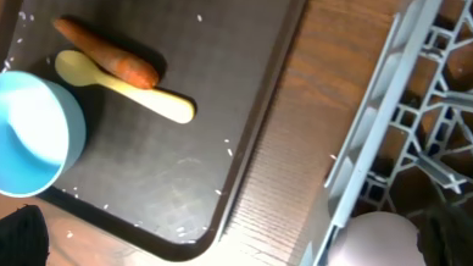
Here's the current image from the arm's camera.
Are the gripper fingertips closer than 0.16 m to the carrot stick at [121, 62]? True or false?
false
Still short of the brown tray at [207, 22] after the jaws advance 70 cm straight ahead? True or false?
false
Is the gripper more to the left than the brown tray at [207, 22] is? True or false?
false
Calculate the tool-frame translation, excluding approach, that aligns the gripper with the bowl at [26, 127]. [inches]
left by 8.4 and down by 5.3
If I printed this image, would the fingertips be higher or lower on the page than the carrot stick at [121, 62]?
lower
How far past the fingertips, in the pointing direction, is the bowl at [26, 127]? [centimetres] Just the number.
29.2
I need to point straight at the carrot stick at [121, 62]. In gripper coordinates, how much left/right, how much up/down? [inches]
left by 3.9 and down by 2.2
